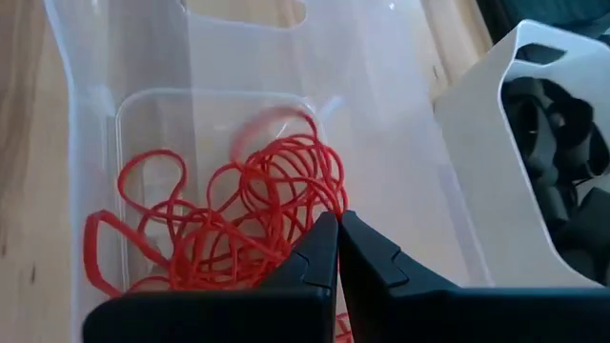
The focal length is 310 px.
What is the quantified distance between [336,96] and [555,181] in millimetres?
164

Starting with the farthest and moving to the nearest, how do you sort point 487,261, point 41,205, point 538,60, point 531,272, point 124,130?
point 538,60
point 487,261
point 531,272
point 124,130
point 41,205

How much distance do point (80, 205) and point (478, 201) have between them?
0.24m

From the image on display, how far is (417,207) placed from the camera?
0.22 metres

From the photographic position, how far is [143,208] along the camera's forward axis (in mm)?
146

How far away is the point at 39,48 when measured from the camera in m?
0.15

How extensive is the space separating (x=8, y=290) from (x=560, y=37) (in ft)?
1.17

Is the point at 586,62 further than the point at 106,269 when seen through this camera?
Yes

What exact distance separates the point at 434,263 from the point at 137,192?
0.19 m

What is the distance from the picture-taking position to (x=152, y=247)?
0.473 ft

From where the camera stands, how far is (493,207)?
0.21m

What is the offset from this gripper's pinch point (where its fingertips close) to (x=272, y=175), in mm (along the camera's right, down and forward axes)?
(-32, -16, 63)

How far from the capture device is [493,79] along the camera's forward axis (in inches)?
8.18

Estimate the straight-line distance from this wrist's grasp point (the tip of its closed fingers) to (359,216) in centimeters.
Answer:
9.3

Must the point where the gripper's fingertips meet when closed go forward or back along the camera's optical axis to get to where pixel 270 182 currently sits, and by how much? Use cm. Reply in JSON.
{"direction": "forward", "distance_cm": 5.9}

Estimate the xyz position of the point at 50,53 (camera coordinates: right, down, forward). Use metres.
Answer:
(-0.132, -0.060, 0.155)

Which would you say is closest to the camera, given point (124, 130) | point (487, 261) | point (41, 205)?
point (41, 205)

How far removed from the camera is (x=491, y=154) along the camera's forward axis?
0.687ft

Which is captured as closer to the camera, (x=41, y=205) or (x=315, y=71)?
(x=41, y=205)

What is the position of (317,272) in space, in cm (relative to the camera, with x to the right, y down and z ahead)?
(0.1, 2.0, 6.3)

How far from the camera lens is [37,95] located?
0.15 metres

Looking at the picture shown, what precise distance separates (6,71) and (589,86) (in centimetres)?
39.8

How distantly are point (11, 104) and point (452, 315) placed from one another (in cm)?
19.2

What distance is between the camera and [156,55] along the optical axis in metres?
0.18

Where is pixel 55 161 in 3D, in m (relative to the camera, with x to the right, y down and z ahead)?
(-0.117, -0.005, 0.141)

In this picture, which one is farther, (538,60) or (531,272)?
(538,60)

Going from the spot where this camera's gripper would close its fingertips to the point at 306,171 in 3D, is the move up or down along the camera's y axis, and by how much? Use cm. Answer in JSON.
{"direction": "up", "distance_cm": 1.9}
